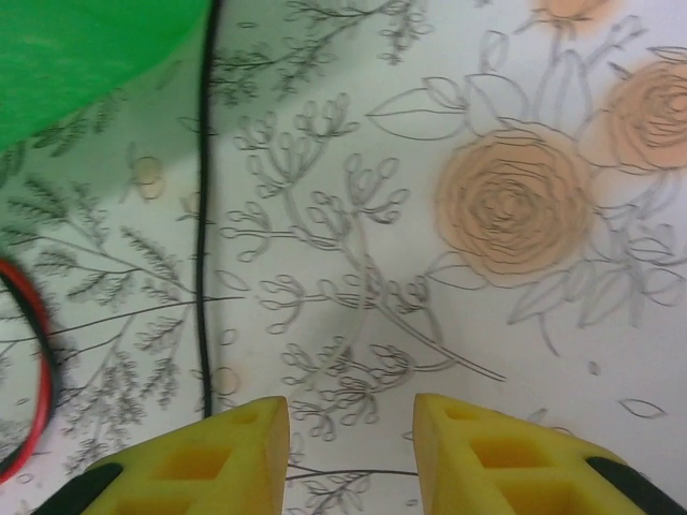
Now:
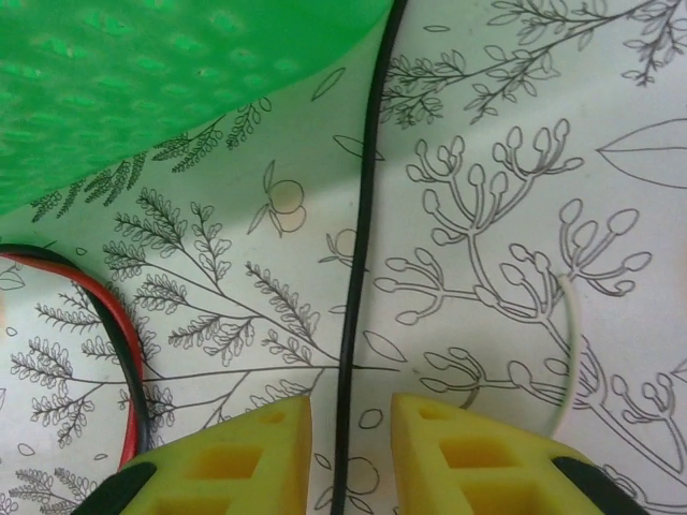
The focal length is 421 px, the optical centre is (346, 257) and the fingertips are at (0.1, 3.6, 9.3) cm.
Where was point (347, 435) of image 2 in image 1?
[208, 353]
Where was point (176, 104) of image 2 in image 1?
[29, 103]
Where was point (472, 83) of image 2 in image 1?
[277, 68]
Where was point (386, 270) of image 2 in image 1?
[228, 221]
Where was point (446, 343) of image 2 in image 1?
[275, 272]
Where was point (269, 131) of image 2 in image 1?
[127, 117]
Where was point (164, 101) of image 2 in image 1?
[16, 101]
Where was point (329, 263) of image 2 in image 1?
[184, 220]
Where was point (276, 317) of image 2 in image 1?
[149, 267]
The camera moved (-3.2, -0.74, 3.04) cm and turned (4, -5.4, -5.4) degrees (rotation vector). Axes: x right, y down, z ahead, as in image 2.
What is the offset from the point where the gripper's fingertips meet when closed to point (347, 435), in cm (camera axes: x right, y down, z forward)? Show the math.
Match in image 1: (208, 353)
Lens distortion: small
Without the rotation = (208, 353) rotated by (-4, 5.4, 5.4) degrees = (239, 370)
Parallax in x = 239 - 347 = -108 px
Pixels from centre = 239 - 346 = -107 px
Depth = (focal length * move right - pixels from centre * move ahead) / parallax = (421 * (-3.2) - (-107) * 3.04) / (-108) = (-1347.2 - (-325.28)) / (-108) = -1021.92 / (-108) = 9.5 cm
Right of the camera = (x - centre x) * depth / focal length = (347 - 346) * 9.5 / 421 = 0.0 cm
Down from the camera = (y - centre y) * depth / focal length = (435 - 257) * 9.5 / 421 = 4.0 cm
Offset = (right, down, depth) - fingertips = (0.0, 4.0, 9.5) - (0.1, 3.6, 9.3) = (-0.1, 0.4, 0.2) cm
Is that point where the fingertips would close? yes
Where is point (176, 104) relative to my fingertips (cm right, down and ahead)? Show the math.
Match in image 1: (29, 103)
Lens distortion: small
Without the rotation = (29, 103) rotated by (-4, 5.4, 5.4) degrees = (107, 119)
Parallax in x = 107 - 176 = -69 px
Pixels from centre = 107 - 346 = -239 px
Depth = (focal length * move right - pixels from centre * move ahead) / parallax = (421 * (-3.2) - (-239) * 3.04) / (-69) = (-1347.2 - (-726.56)) / (-69) = -620.64 / (-69) = 9.0 cm
Right of the camera = (x - centre x) * depth / focal length = (176 - 346) * 9.0 / 421 = -3.6 cm
Down from the camera = (y - centre y) * depth / focal length = (104 - 257) * 9.0 / 421 = -3.3 cm
Offset = (right, down, depth) - fingertips = (-3.6, -3.3, 9.0) - (0.1, 3.6, 9.3) = (-3.7, -6.9, -0.3) cm
Is that point where the fingertips would close? no
